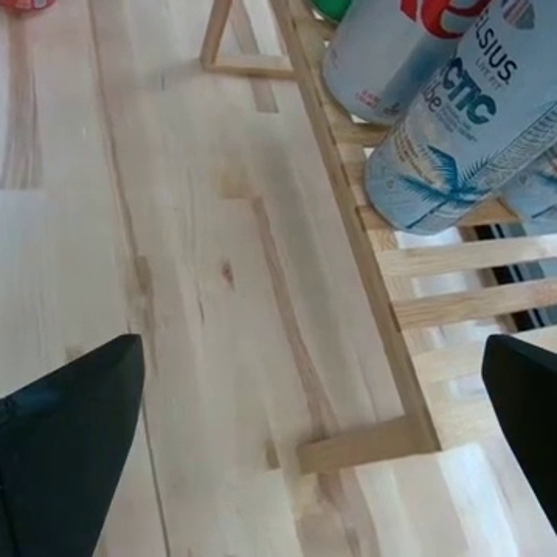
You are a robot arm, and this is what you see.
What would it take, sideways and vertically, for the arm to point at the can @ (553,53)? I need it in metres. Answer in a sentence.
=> The sideways and vertical offset from the gripper's axis to the can @ (553,53) is 0.078 m right and 0.066 m up.
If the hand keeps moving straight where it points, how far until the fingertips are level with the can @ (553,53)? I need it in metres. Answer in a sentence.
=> The fingertips would come level with the can @ (553,53) after a forward move of 0.081 m.
